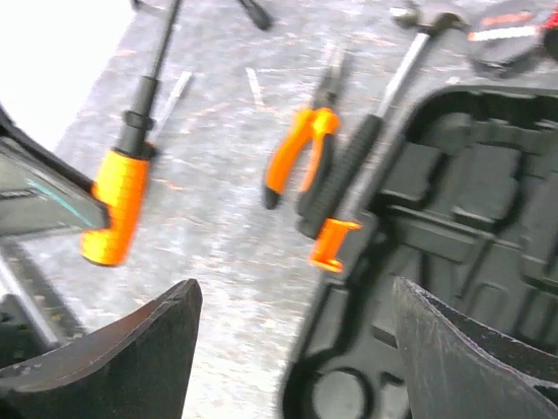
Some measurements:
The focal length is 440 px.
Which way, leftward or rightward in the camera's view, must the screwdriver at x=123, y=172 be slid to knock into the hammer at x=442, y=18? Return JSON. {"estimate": "rightward"}
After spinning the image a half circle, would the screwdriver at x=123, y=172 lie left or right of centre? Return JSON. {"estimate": "right"}
